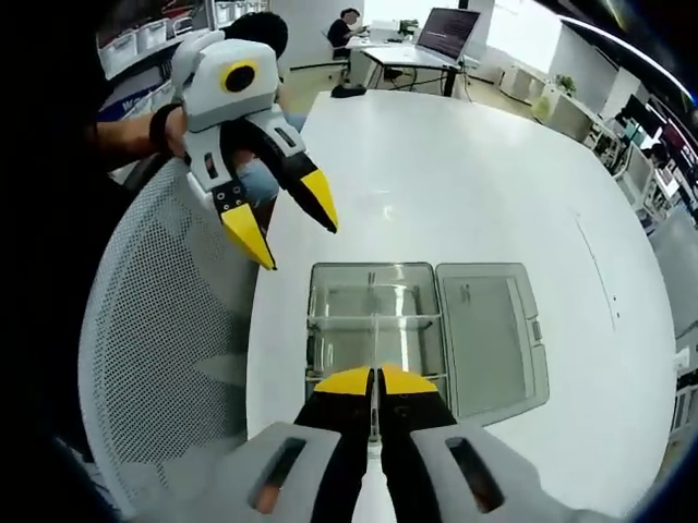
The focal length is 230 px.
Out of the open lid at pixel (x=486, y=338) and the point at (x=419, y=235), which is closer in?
The open lid at pixel (x=486, y=338)
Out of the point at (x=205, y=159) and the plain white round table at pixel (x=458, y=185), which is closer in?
The point at (x=205, y=159)
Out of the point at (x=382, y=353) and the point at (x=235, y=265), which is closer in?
The point at (x=382, y=353)
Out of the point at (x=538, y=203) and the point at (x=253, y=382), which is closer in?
The point at (x=253, y=382)
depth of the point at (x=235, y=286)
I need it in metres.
0.252 metres
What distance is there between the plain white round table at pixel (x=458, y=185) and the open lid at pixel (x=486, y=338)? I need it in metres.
0.253 metres
